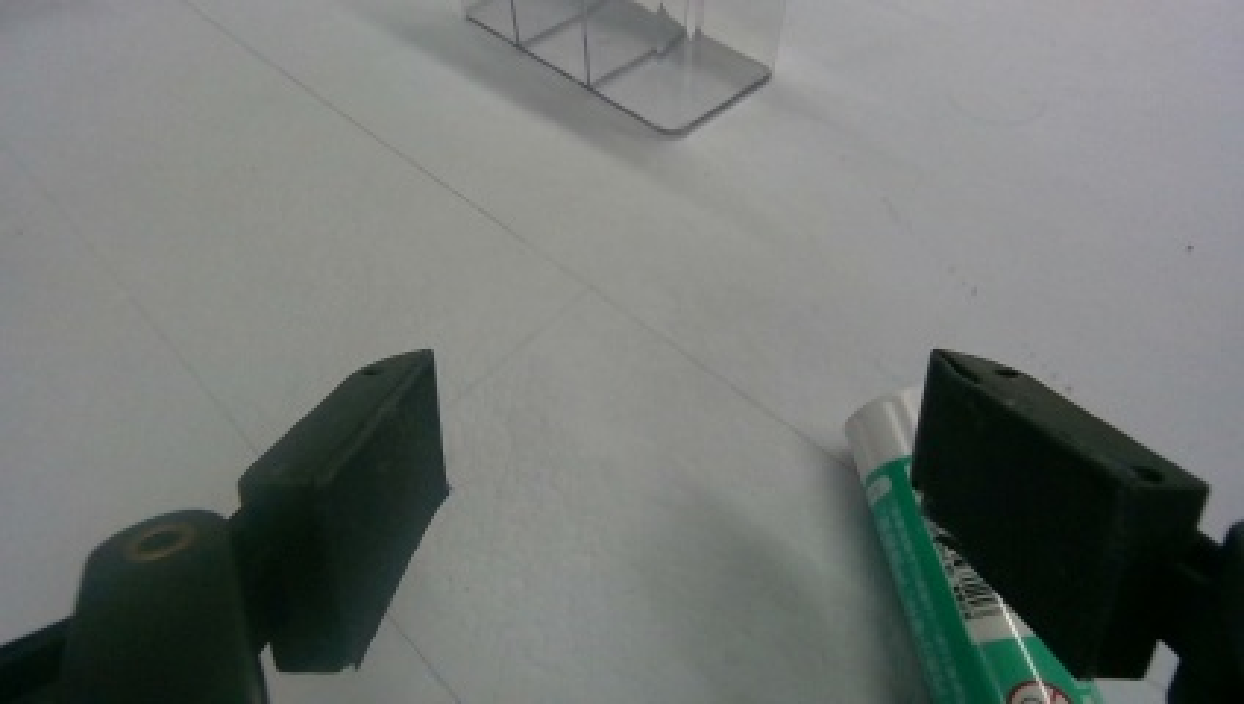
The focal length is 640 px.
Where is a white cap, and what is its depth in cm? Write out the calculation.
Location: (884, 420)
Edge pixels: (874, 400), (902, 456)
Apparent size = √((902 - 874)² + (456 - 400)²) = 63 px
Actual size ≈ 1.3 cm
Depth = focal length × actual size / apparent size = 640 × 1.3 / 63 = 13.2 cm
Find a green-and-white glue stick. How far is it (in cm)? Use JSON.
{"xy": [987, 661], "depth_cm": 10.5}
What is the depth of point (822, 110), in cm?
23.0
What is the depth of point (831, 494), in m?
0.15
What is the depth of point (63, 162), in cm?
22.4
